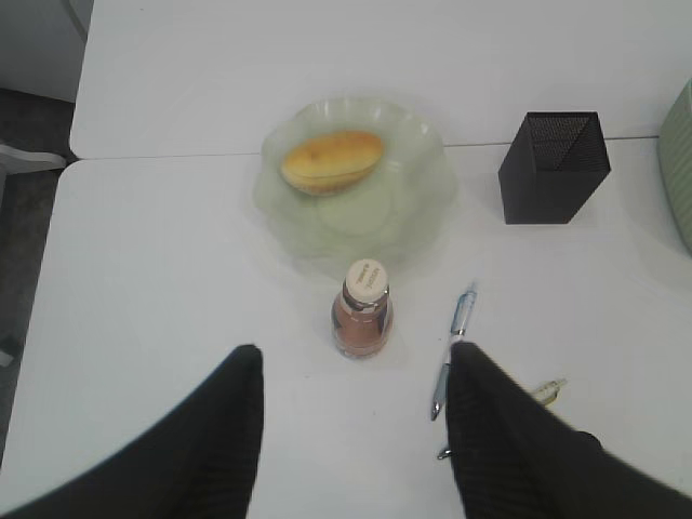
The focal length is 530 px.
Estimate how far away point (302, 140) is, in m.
0.598
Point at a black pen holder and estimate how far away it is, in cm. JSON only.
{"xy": [548, 175], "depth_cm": 51.2}
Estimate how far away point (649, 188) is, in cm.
62.3
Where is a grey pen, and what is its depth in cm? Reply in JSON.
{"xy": [467, 300], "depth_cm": 55.8}
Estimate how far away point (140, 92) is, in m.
0.681
